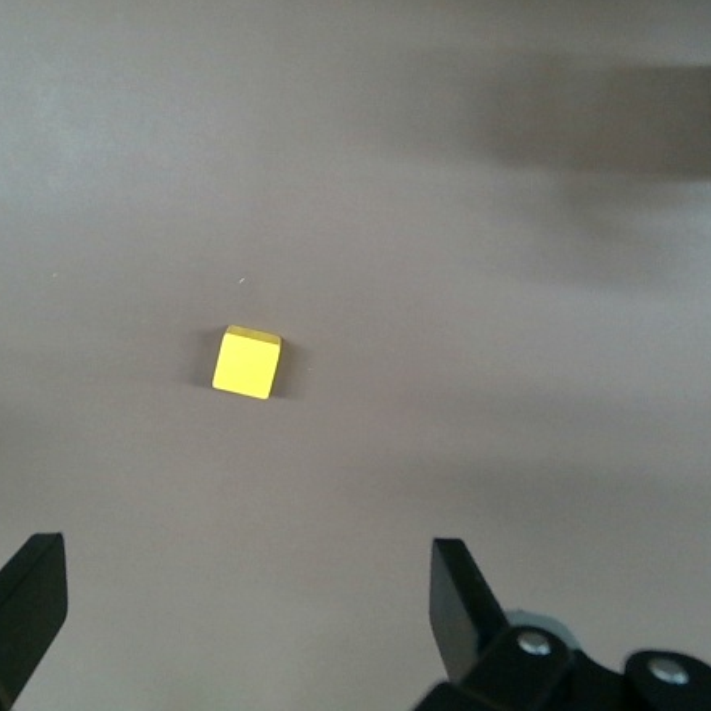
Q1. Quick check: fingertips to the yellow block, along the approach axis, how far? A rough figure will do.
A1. 0.37 metres

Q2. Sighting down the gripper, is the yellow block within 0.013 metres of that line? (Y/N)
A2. N

